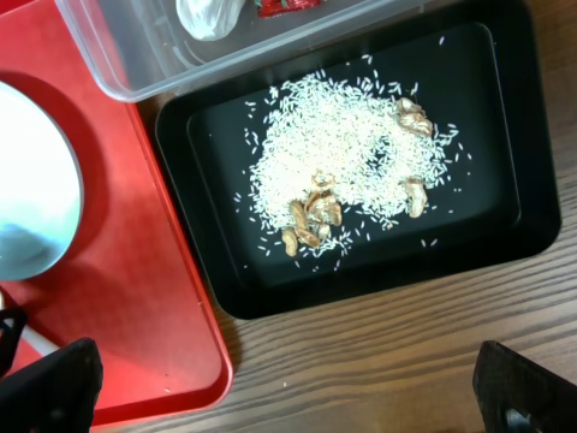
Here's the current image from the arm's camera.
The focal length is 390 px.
### Give the along-axis distance from the fingertip plane to the black tray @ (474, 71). In millimeters, please.
241

### Please give the horizontal and the vertical move that line up the jaws with the black tray. In millimeters, please. Use signs: + is right and down.
[140, -49]

